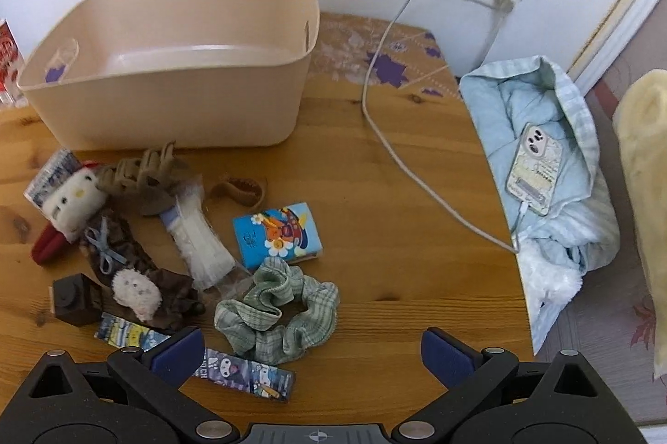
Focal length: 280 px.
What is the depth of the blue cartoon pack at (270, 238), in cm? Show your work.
True span ≈ 6.5 cm
Opposite edges: (239, 246), (316, 227)
Apparent span = √((316 − 239)² + (246 − 227)²) = 79 px
Distance = focal length × true span ÷ apparent span = 280 × 6.5 ÷ 79 = 23.0 cm
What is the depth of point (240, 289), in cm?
21.5
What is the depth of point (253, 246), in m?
0.22
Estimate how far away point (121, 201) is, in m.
0.22
